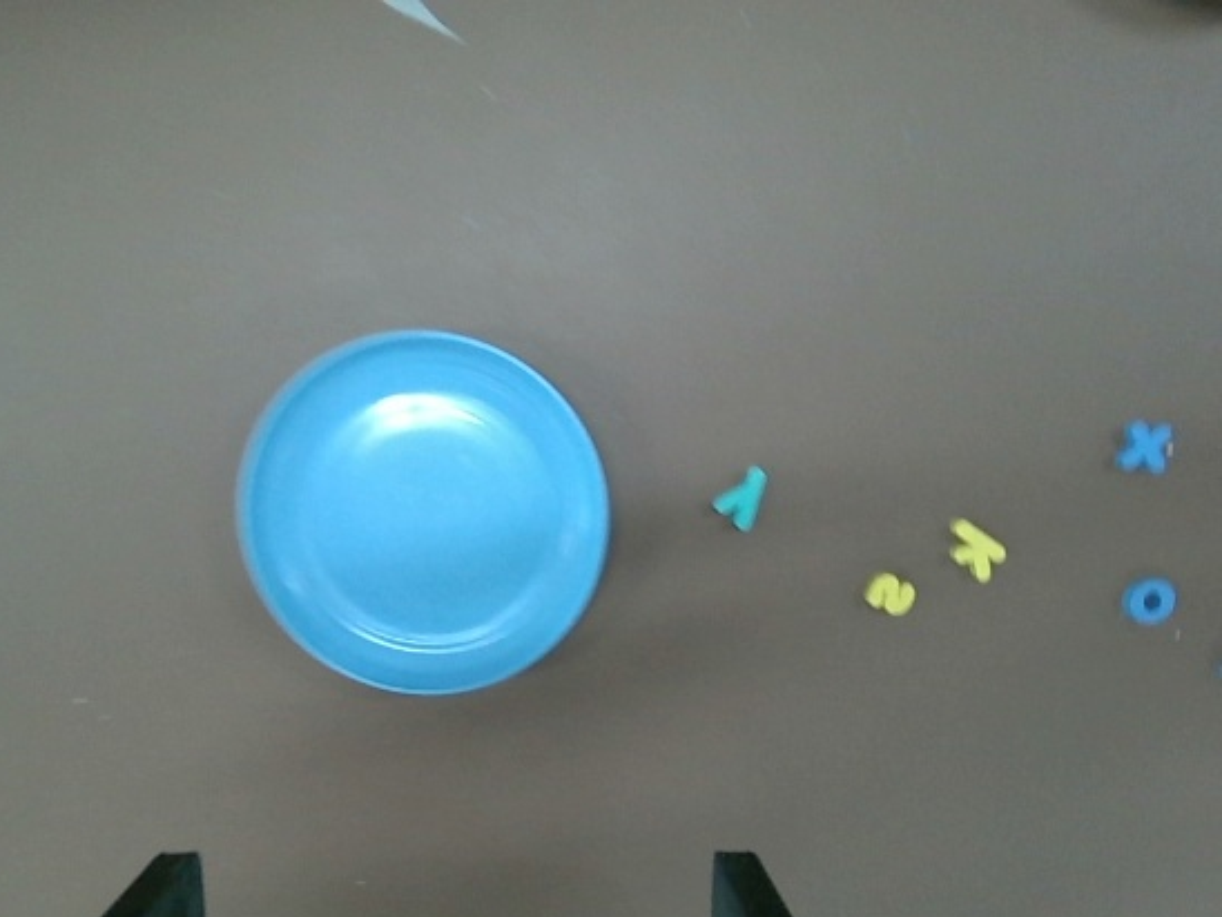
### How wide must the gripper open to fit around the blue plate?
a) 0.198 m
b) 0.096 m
a

